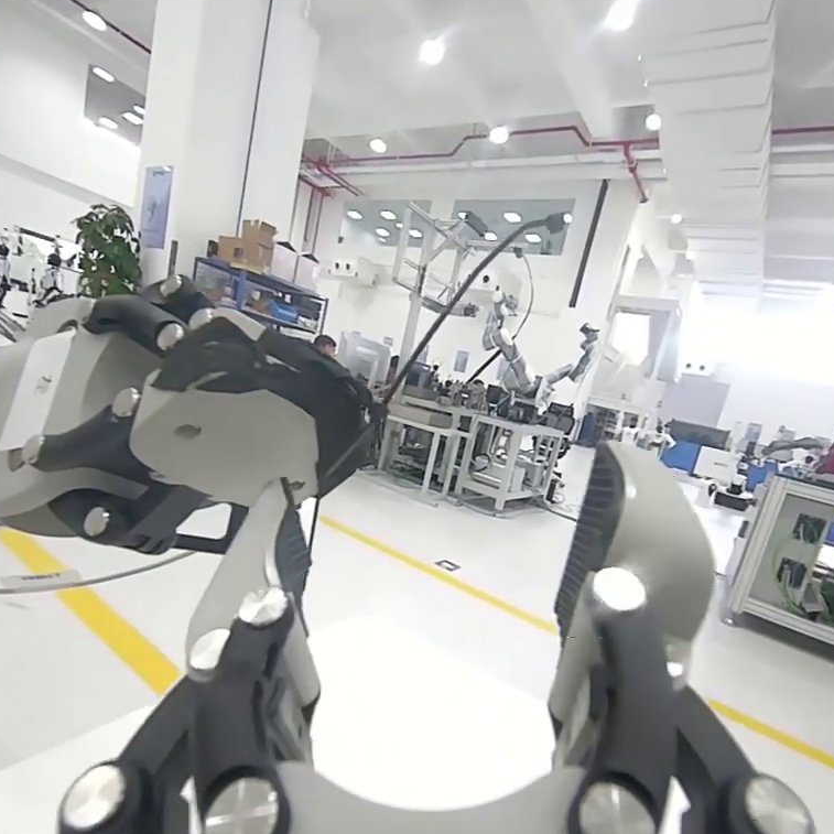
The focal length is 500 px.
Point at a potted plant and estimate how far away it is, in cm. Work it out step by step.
Pixel: (109, 263)
Edges: (79, 252), (137, 247)
Size in the image = sqrt((137 - 79)^2 + (252 - 247)^2) = 58 px
True size ≈ 55.2 cm
Depth = focal length * true size / size in the image = 500 * 55.2 / 58 = 475.9 cm
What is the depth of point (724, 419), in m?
6.46
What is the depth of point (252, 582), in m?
0.09
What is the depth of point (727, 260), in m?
6.29
